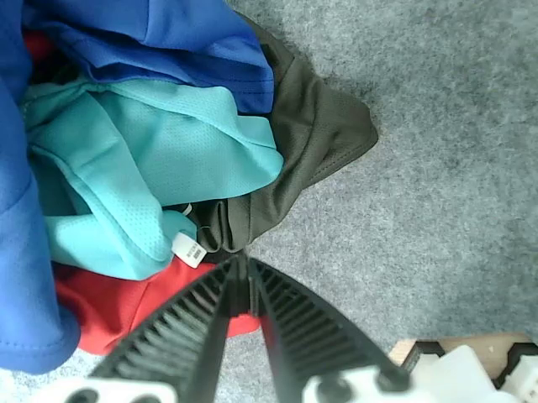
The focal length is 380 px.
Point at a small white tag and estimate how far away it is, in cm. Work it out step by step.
Position in the image: (187, 249)
Edge pixels: (173, 240), (201, 259)
Size in pixels = √((201 - 173)² + (259 - 240)²) = 34 px
Actual size ≈ 1.4 cm
Distance = focal length · actual size / size in pixels = 380 · 1.4 / 34 = 15.6 cm
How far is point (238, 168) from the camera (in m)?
0.178
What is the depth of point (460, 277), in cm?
22.4
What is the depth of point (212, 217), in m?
0.215
